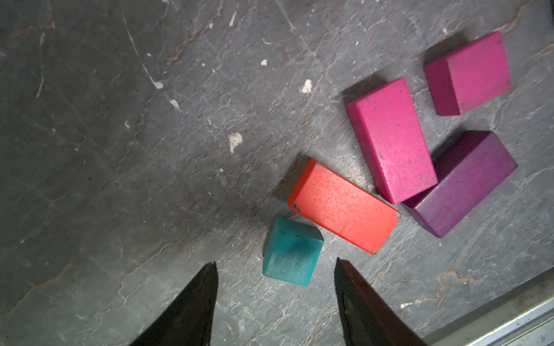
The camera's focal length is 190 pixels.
distance from camera to the spot at pixel (200,129)?
It's roughly 11.4 cm from the lens.
camera to the teal block at (292,251) distance pls
Close to 11.4 cm.
Report the depth value at the spot at pixel (288,121).
Approximately 11.6 cm.
